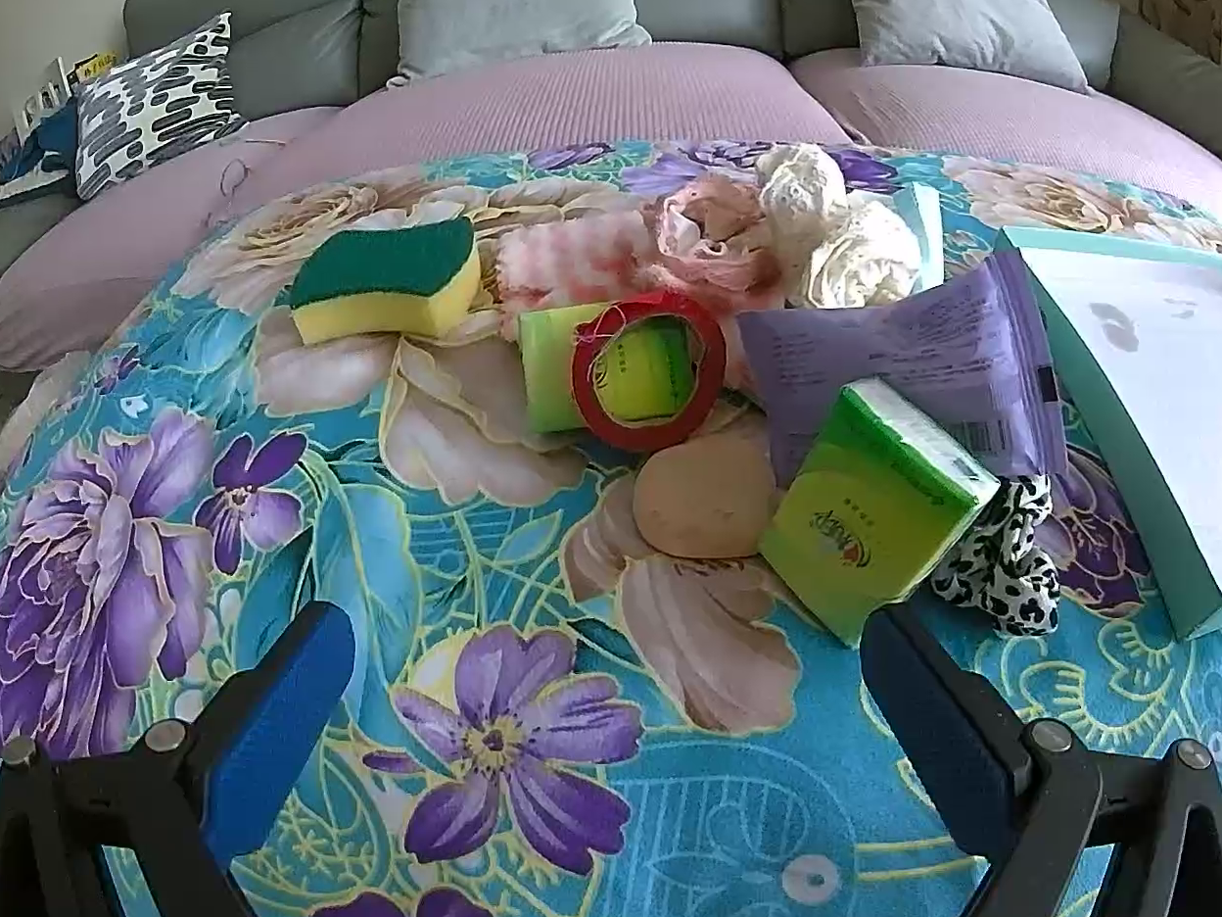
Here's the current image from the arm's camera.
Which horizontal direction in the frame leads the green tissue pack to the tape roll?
left
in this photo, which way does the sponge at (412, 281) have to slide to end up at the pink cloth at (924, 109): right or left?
right
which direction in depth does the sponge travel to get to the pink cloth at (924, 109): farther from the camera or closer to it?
farther
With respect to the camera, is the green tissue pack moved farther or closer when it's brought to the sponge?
farther
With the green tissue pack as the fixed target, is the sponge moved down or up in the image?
down
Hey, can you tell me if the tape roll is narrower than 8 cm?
yes
